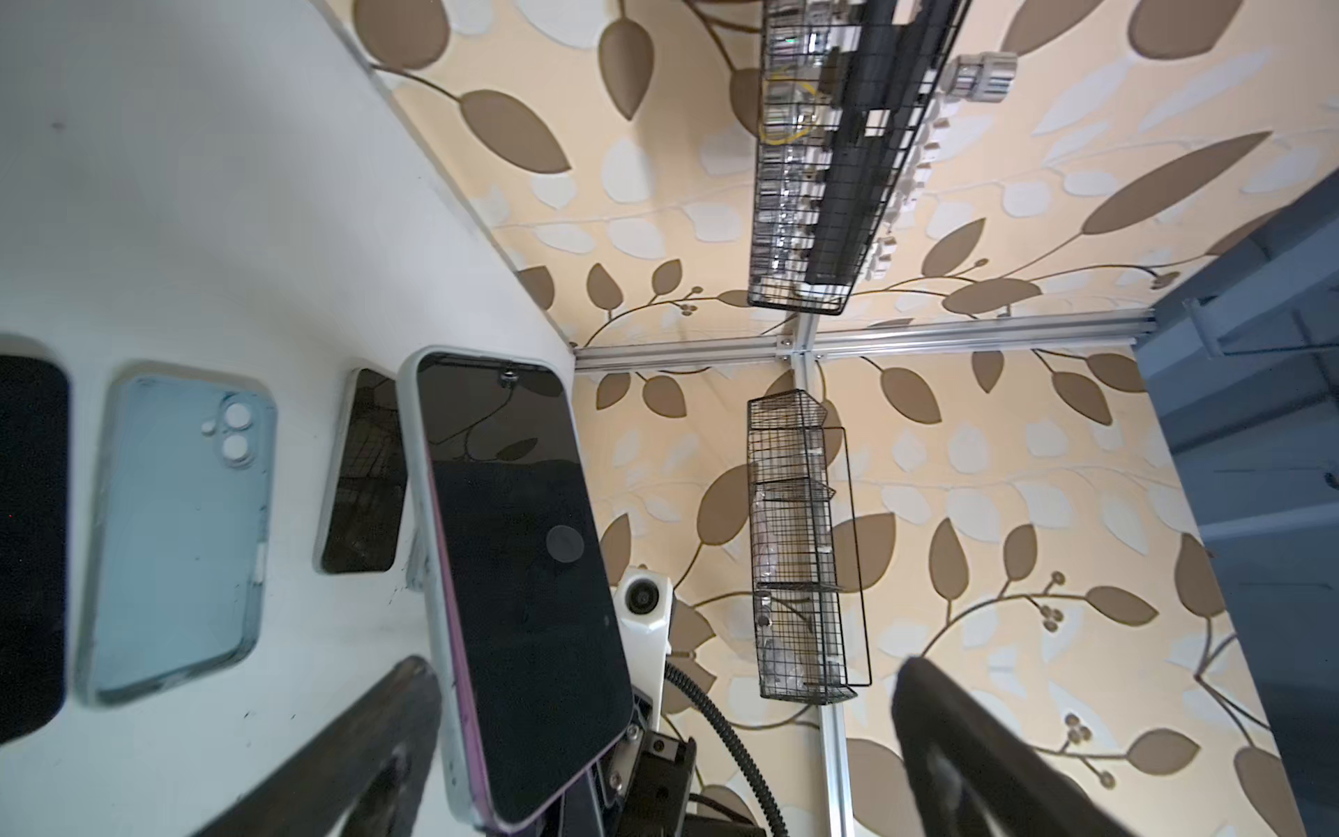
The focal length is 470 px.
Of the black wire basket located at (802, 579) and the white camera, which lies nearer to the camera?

The white camera

